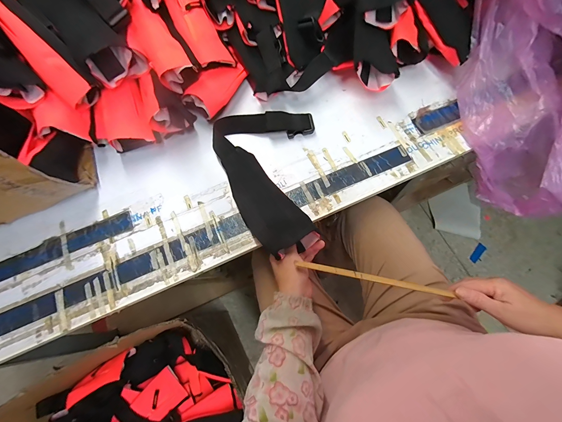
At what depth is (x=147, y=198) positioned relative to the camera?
510 mm

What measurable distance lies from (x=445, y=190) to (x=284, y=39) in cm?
92.8

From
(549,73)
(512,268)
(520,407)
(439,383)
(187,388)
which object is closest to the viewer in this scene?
(520,407)

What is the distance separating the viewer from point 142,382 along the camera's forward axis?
0.776 meters

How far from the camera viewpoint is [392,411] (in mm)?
236

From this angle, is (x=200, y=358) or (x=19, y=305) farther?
(x=200, y=358)

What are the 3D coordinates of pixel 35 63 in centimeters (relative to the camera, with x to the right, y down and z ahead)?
(-39.4, -23.7, 42.3)

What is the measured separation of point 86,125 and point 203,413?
80.0 centimetres

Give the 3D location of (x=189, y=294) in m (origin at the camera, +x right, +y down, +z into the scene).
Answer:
(-0.323, 0.298, 0.924)

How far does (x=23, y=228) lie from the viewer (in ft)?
1.612

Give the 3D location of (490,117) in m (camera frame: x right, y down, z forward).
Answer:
(0.388, -0.172, 0.492)

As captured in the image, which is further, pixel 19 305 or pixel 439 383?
pixel 19 305

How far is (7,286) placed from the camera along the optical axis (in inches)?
17.99

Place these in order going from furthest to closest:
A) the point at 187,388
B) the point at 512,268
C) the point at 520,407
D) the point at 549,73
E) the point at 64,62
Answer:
the point at 512,268, the point at 187,388, the point at 549,73, the point at 64,62, the point at 520,407

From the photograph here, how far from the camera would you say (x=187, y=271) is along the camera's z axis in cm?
46.3

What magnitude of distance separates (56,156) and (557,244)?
174.7 cm

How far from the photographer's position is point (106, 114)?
0.487 m

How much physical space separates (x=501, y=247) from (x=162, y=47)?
1.444 metres

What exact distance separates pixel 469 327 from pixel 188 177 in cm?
58.4

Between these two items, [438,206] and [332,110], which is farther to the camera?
[438,206]

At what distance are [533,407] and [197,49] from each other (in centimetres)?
63.4

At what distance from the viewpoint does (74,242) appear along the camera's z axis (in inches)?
19.17

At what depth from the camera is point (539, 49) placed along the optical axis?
45.7cm
